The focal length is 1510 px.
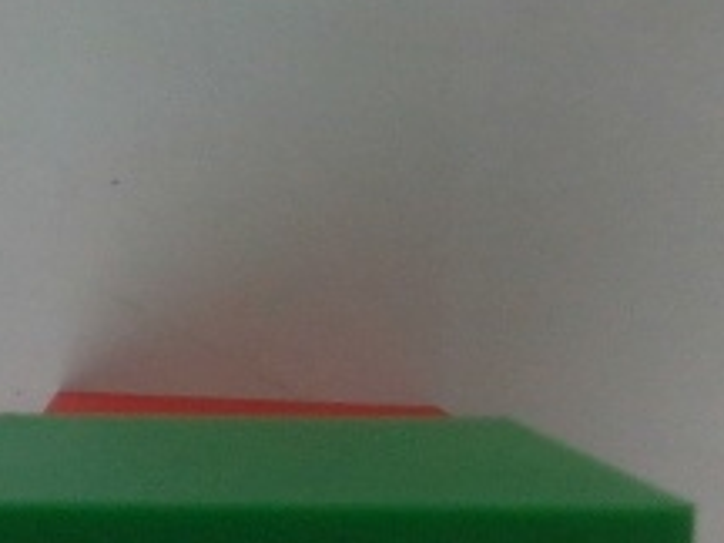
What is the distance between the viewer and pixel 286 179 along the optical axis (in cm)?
18.9

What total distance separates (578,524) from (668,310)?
69 millimetres

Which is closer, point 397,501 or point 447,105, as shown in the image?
point 397,501

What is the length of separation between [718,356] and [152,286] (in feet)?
0.235

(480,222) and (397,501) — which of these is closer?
(397,501)

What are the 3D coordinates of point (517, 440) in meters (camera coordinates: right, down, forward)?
(0.017, 0.018, 0.168)

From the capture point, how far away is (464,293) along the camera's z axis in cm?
19.2

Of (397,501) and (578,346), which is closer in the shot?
(397,501)

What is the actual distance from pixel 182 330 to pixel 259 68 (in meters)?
0.034

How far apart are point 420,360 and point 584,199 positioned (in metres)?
0.029

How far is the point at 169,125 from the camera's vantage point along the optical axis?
7.35 inches

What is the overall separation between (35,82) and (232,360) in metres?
0.042

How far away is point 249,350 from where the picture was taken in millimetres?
187

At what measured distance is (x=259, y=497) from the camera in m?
0.095

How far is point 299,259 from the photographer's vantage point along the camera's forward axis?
0.189 m

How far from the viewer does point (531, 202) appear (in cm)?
19.4

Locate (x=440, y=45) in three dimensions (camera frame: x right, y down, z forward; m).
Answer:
(0.010, -0.028, 0.193)

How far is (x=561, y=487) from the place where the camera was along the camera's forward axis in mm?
137

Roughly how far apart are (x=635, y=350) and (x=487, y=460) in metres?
0.053

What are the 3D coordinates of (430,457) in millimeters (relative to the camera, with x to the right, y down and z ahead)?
(6, 17, 142)

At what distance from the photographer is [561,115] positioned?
19.5 cm
